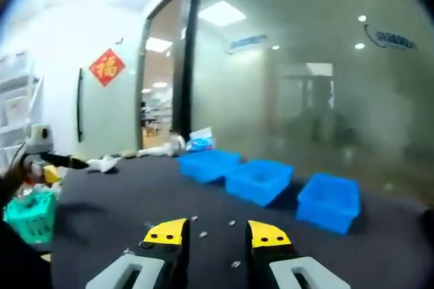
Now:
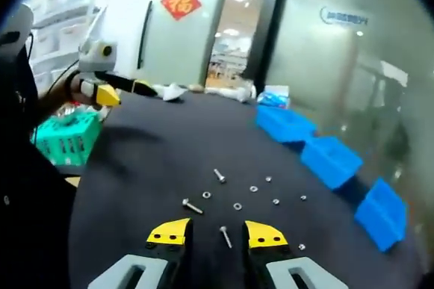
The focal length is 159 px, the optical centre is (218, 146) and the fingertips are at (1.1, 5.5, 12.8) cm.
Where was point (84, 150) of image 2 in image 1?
[49, 230]
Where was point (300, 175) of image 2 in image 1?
[227, 205]
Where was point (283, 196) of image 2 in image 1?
[210, 228]
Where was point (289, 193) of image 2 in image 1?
[217, 223]
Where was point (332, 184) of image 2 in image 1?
[262, 202]
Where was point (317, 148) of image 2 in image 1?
[238, 178]
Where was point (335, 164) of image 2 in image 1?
[261, 184]
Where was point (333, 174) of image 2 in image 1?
[262, 193]
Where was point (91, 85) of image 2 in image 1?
[39, 166]
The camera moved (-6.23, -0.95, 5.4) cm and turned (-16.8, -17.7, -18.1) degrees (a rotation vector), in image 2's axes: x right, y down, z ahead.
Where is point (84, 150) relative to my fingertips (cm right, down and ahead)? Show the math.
Same point in image 1: (49, 230)
Lens distortion: too large to triangulate
Depth by eye ≈ 17.7 cm
Right of the camera ≈ -20.3 cm
Down from the camera ≈ 0.6 cm
From the fingertips = (right, down, depth) - fingertips = (-20.3, 0.6, 17.7) - (1.1, 5.5, 12.8) = (-21.4, -4.9, 4.9) cm
Is that point where the fingertips would close? no
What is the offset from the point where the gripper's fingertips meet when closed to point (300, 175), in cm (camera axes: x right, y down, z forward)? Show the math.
Same point in image 1: (227, 205)
Lens distortion: too large to triangulate
Depth by eye ≈ 27.2 cm
Right of the camera ≈ 15.7 cm
Down from the camera ≈ 5.4 cm
From the fingertips = (right, down, depth) - fingertips = (15.7, 5.4, 27.2) - (1.1, 5.5, 12.8) = (14.6, -0.1, 14.4) cm
Is that point where the fingertips would close? no
